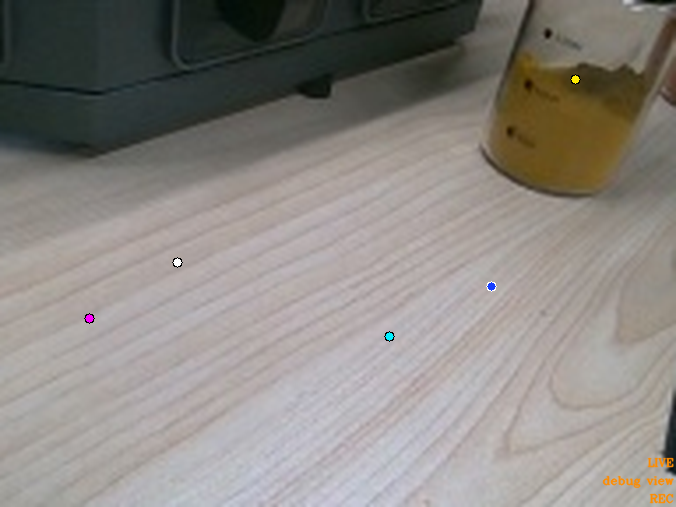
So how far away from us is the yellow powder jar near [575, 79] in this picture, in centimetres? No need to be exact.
Approximately 31 centimeters.
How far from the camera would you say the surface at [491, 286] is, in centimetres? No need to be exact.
Approximately 27 centimeters.
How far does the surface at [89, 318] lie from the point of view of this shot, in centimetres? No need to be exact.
Approximately 22 centimeters.
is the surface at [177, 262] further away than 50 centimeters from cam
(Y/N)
N.
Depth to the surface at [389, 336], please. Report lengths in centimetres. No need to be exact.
Approximately 24 centimeters.
